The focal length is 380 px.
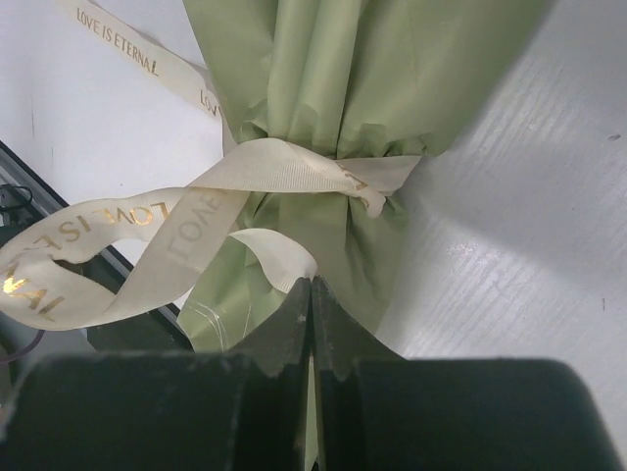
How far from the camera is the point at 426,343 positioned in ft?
0.686

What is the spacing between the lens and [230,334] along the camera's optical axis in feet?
0.699

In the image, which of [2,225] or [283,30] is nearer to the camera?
[283,30]

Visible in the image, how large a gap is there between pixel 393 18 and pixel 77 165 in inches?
14.28

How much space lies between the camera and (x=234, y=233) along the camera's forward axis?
16.0cm

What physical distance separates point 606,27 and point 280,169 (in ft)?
0.418

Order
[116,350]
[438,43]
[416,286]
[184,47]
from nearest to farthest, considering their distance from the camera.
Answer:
[438,43]
[416,286]
[184,47]
[116,350]

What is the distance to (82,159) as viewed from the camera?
370mm

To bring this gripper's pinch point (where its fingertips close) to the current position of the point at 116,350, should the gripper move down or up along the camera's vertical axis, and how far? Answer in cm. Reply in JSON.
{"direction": "down", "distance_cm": 10.8}

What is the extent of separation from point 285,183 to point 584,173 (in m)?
0.118

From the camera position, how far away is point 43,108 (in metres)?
0.389

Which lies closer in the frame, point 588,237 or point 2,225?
point 588,237

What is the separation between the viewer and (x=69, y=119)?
0.364 meters

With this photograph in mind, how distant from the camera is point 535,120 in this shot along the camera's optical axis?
0.504 ft

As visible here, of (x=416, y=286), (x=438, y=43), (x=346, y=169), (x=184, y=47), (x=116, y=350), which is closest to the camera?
(x=438, y=43)

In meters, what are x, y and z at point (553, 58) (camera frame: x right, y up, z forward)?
(0.091, 0.070, 0.145)

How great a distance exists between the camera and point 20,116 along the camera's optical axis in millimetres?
426

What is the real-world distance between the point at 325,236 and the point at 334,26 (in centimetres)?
7.5

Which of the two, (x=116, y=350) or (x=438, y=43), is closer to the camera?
(x=438, y=43)

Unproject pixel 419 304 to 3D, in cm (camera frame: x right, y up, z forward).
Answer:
(5.7, -3.4, 20.5)

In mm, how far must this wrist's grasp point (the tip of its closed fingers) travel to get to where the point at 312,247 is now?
15

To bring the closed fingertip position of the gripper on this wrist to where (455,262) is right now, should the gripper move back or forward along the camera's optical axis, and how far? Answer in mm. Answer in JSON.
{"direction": "forward", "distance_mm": 39}

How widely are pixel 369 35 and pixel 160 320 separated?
32.3 centimetres

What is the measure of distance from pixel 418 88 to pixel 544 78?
0.179ft

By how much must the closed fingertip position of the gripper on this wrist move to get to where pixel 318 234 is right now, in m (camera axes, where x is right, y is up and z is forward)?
(0.003, 0.020, 0.005)

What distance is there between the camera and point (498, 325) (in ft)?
0.605

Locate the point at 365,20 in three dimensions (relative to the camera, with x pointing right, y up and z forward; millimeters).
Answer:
(18, 76, 130)
